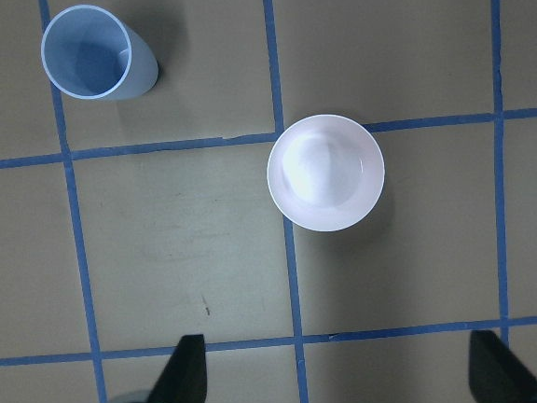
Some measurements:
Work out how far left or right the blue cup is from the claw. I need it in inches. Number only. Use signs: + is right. -9.0
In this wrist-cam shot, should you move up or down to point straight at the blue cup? up
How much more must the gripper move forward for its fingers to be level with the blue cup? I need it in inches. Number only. 12.1
